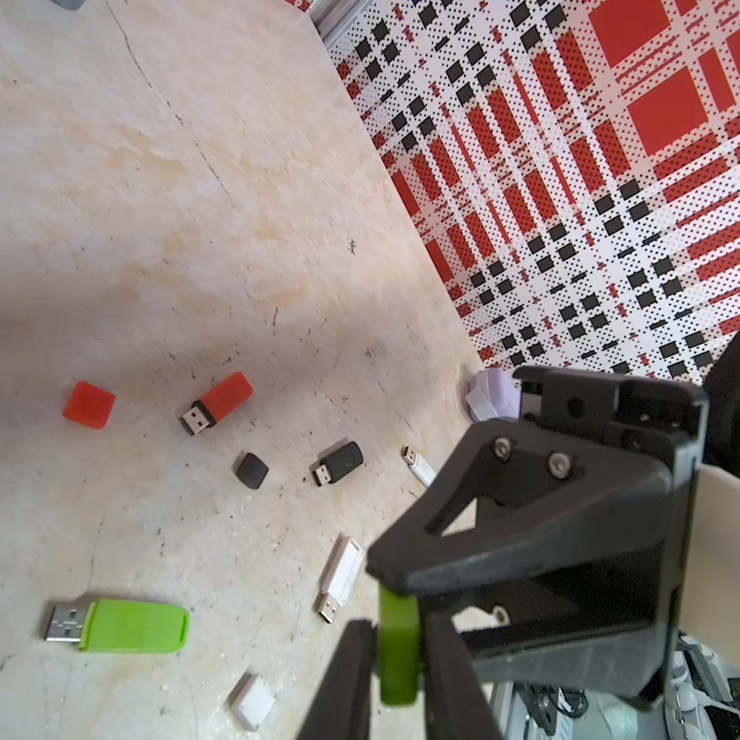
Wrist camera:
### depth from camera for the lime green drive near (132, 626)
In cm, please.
19.4 cm

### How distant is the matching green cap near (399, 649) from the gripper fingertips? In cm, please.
0.5 cm

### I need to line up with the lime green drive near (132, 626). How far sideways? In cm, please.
left: 11.6 cm

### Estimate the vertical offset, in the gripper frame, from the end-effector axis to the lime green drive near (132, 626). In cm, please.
down: 8.6 cm

